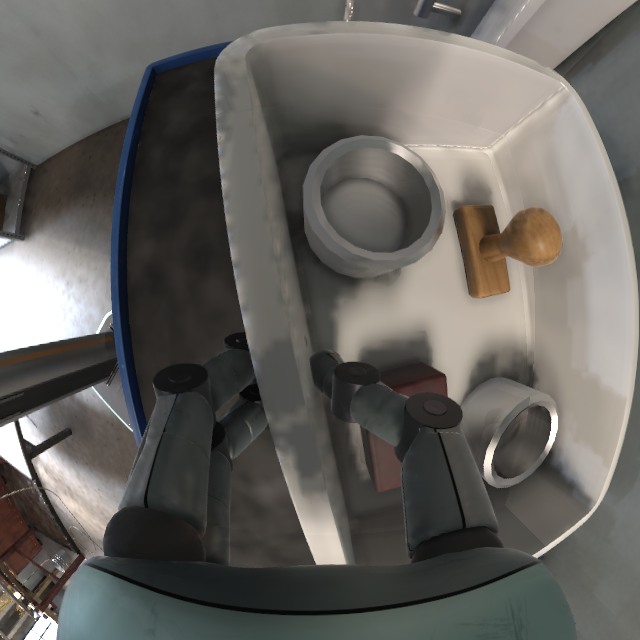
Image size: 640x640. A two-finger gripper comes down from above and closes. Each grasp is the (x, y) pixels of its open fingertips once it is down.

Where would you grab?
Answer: [[509, 184], [518, 305]]

